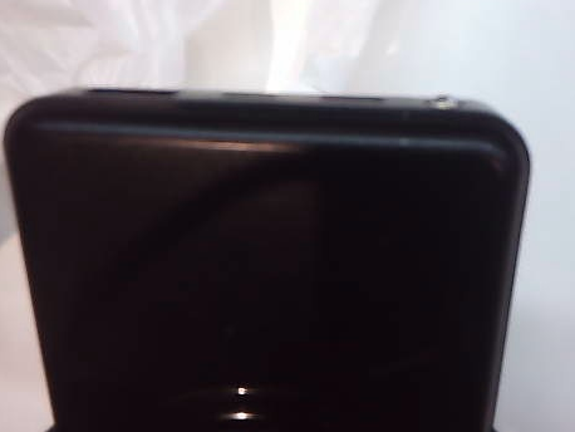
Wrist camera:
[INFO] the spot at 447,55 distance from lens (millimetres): 182
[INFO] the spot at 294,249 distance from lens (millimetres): 76
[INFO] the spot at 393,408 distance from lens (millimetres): 82
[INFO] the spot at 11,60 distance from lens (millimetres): 238
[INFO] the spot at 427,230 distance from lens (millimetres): 73
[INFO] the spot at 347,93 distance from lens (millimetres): 196
